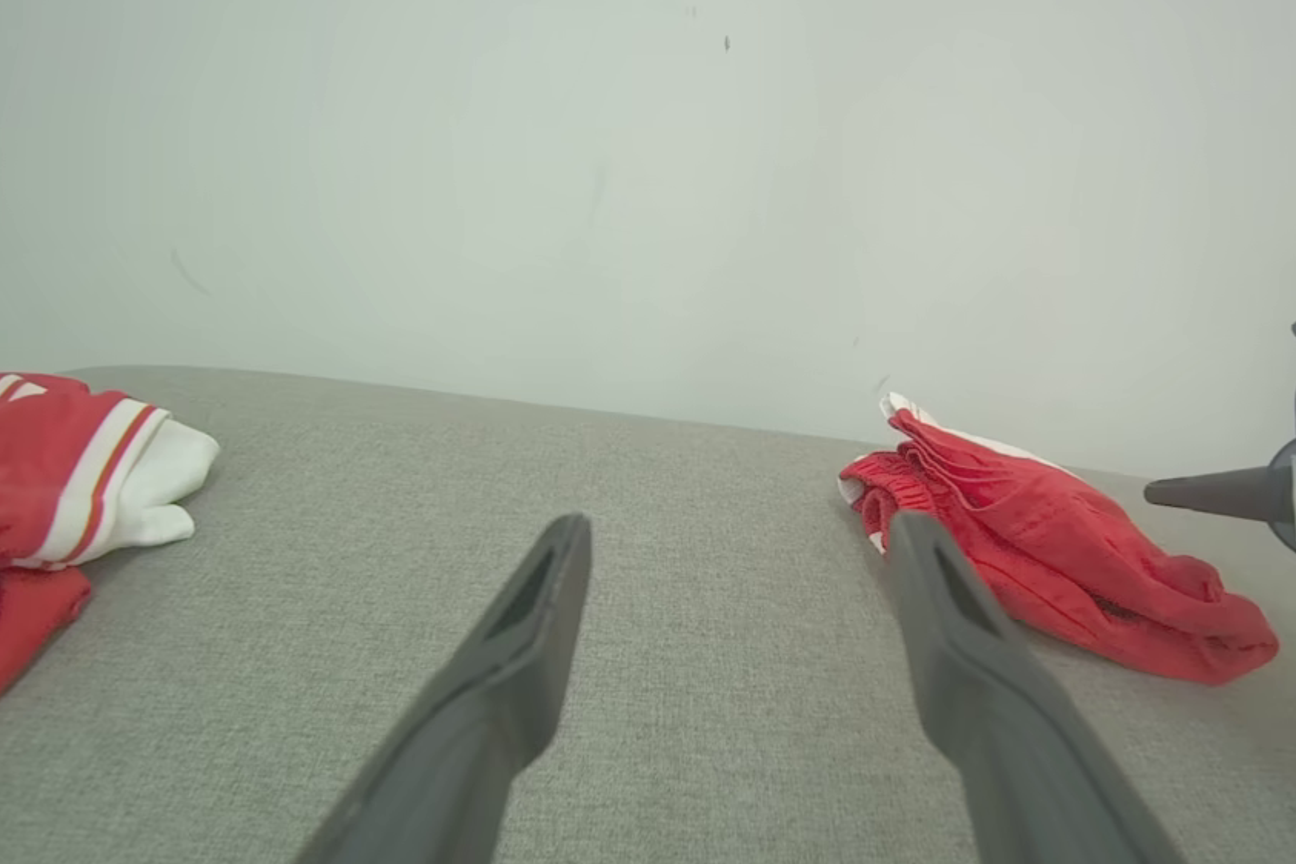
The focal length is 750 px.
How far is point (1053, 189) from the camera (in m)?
0.64
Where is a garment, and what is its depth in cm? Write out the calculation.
Pixel: (1123, 597)
Edges: (867, 457), (1269, 660)
Size in the image = √((1269 − 867)² + (660 − 457)²) = 450 px
True size ≈ 20.3 cm
Distance from the camera = focal length × true size / size in the image = 750 × 20.3 / 450 = 33.8 cm
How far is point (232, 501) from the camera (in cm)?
32.8
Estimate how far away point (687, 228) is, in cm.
62.4
